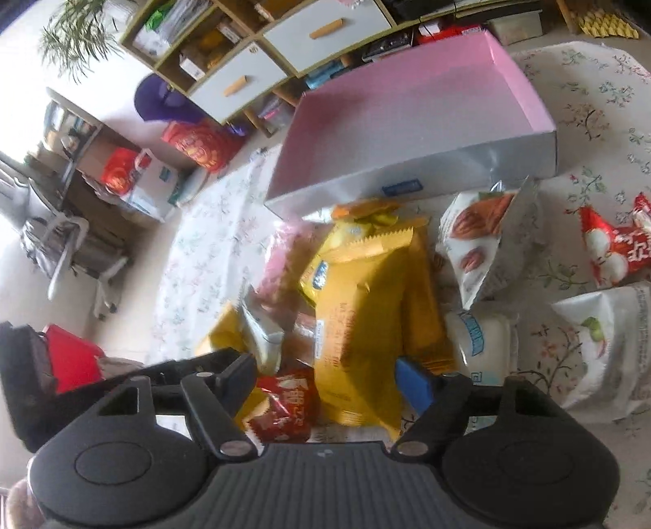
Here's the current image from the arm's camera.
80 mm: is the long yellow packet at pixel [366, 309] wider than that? no
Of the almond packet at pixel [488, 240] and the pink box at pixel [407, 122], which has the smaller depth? almond packet
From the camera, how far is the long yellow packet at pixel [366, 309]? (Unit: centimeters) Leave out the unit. 15.4
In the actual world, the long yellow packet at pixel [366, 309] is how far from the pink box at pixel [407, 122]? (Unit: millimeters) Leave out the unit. 231
